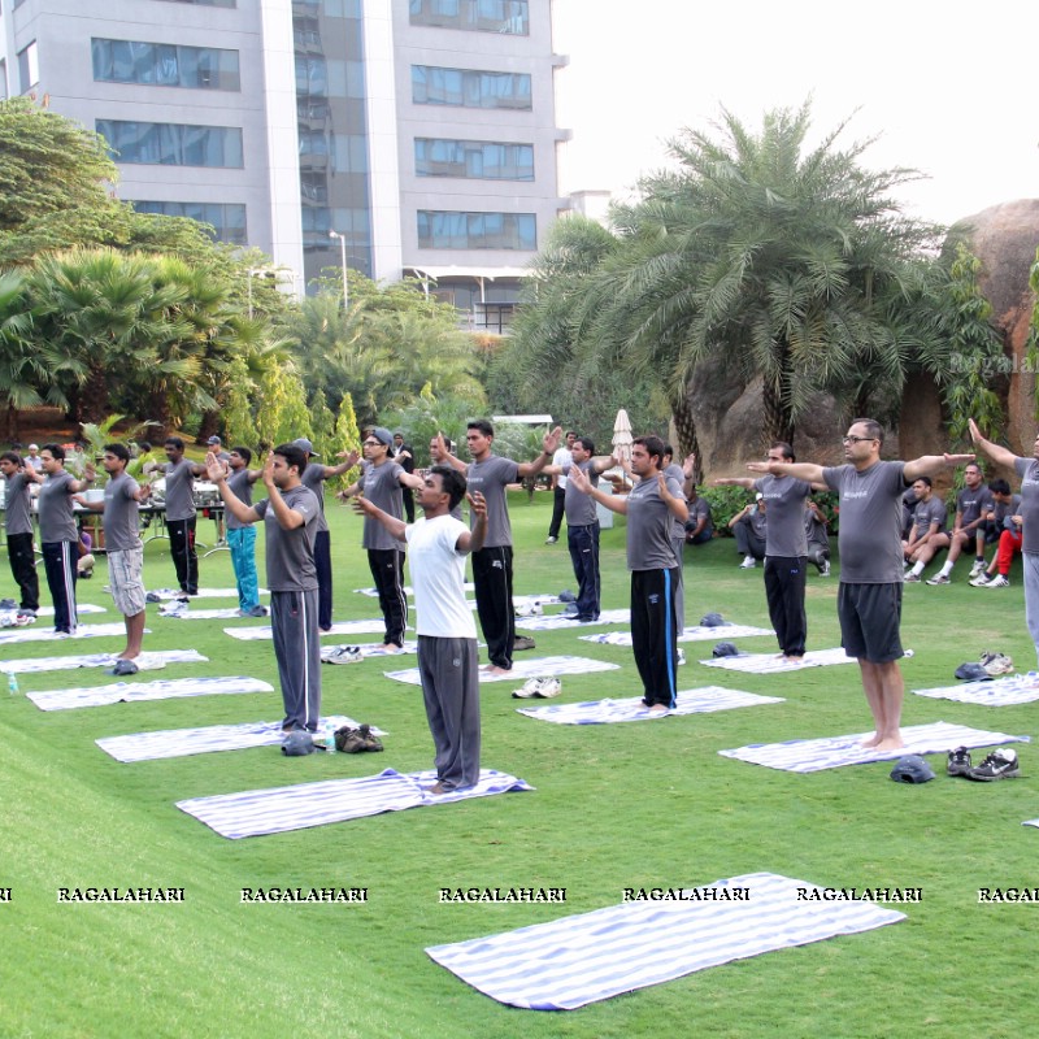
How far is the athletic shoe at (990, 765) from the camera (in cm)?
770.3
